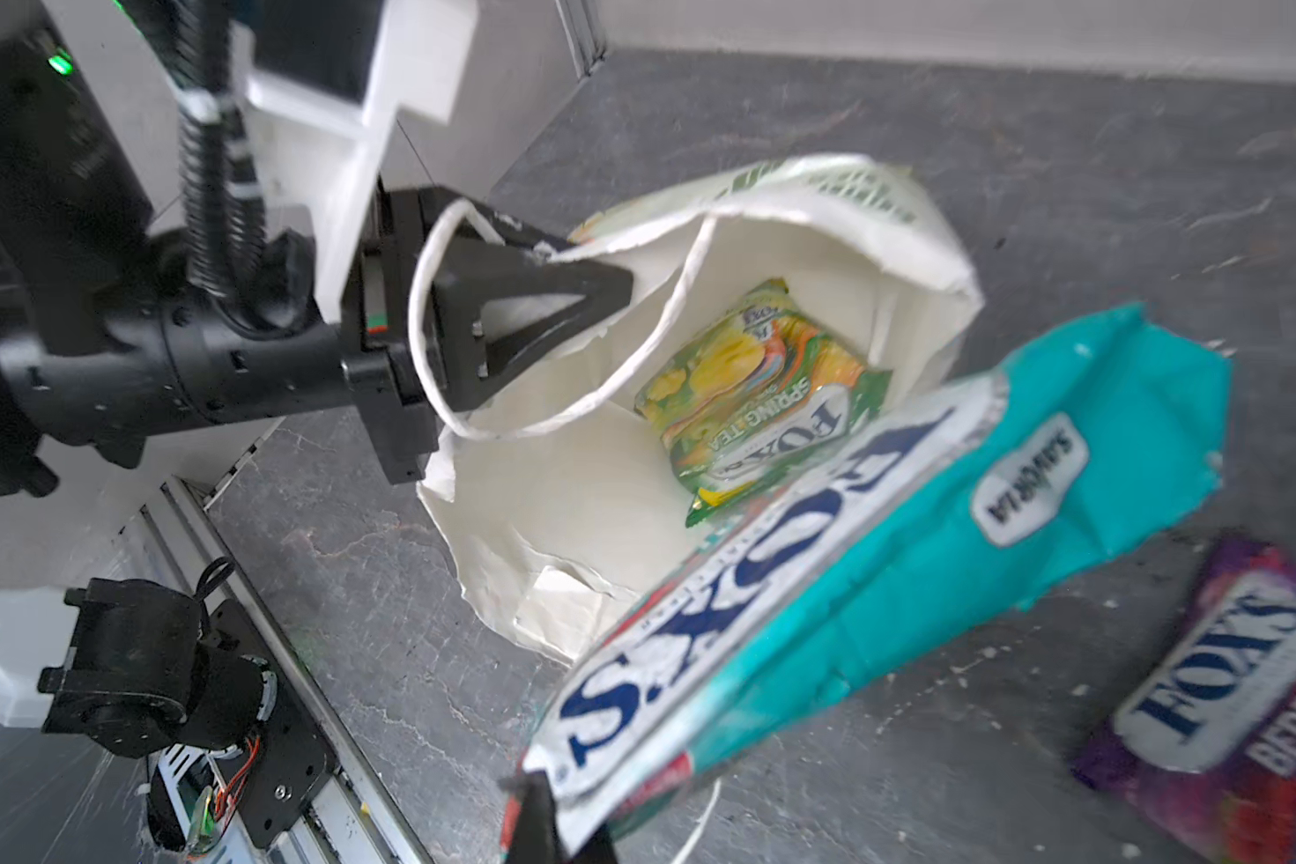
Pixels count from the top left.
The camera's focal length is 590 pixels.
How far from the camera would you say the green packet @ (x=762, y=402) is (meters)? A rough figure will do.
0.35 meters
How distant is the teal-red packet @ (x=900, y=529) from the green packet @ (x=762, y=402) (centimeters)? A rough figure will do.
28 centimeters
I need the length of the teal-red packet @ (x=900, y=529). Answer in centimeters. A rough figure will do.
12 centimeters
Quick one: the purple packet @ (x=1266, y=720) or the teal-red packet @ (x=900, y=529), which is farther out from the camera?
The purple packet
